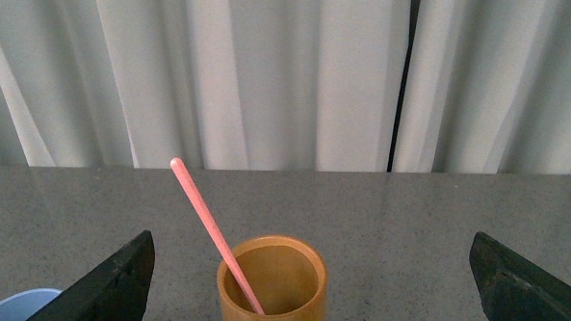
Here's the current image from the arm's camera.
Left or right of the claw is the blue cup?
Left

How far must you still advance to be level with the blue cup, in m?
Roughly 0.104 m

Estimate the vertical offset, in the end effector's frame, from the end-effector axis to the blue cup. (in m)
Down: 0.172 m

